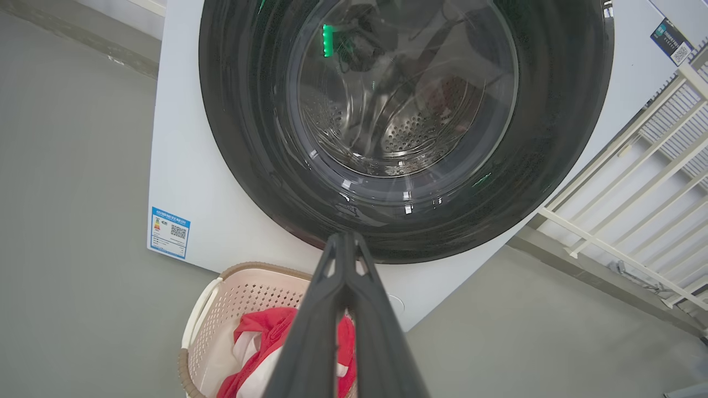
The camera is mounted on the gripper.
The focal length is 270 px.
In this image, which is closer: pixel (126, 172) or the white railing at pixel (636, 182)? pixel (126, 172)
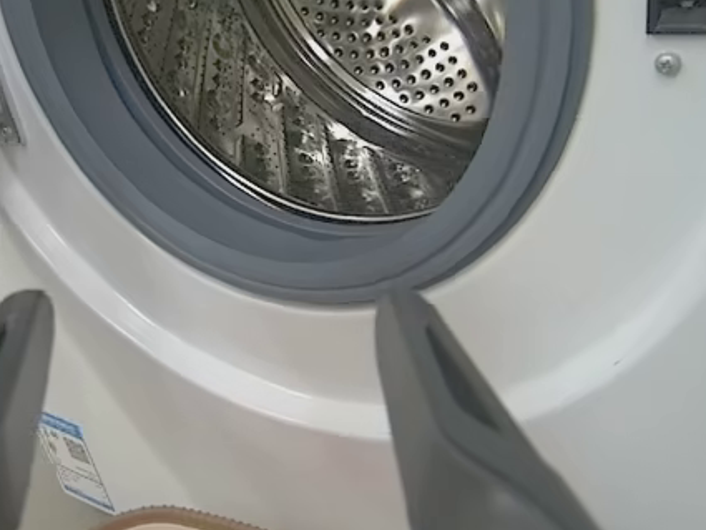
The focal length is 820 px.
In this image, which is closer: pixel (236, 411) or the small blue label at pixel (75, 459)? pixel (236, 411)
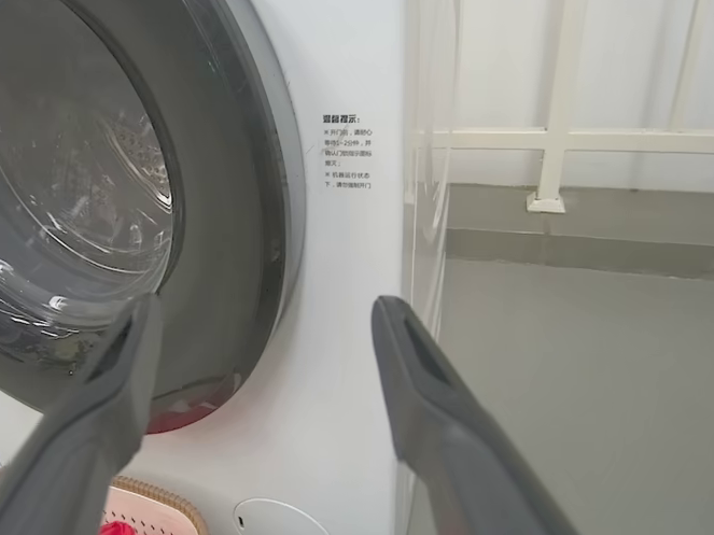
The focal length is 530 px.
In this image, which is closer: pixel (695, 202) or the white railing at pixel (562, 55)? white railing at pixel (562, 55)
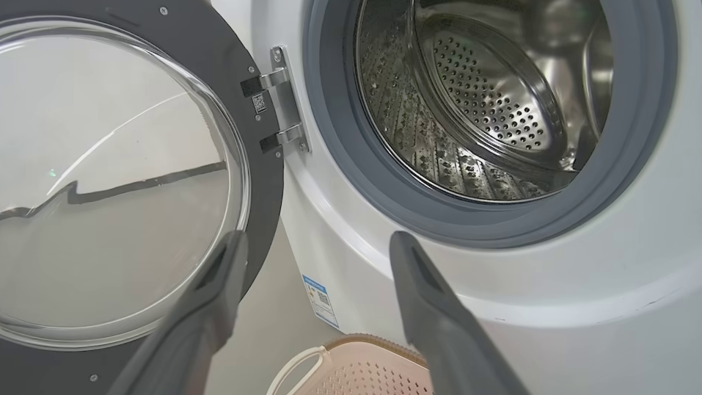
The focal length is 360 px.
In this image, which is closer: the gasket at pixel (351, 162) or the basket at pixel (337, 382)? gasket
